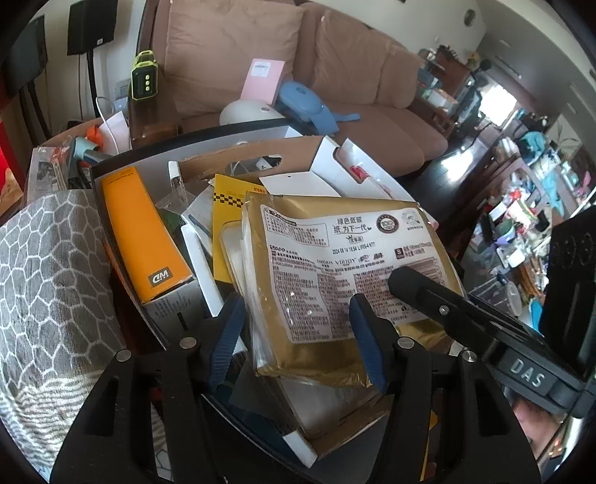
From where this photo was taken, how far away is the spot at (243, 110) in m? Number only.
0.550
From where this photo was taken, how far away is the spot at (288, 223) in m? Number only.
0.136
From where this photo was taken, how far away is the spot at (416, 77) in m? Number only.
1.262
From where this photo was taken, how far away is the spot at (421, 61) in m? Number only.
1.171
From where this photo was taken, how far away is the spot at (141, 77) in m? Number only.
0.305
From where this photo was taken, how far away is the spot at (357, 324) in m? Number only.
0.096
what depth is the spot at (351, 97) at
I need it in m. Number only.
1.058
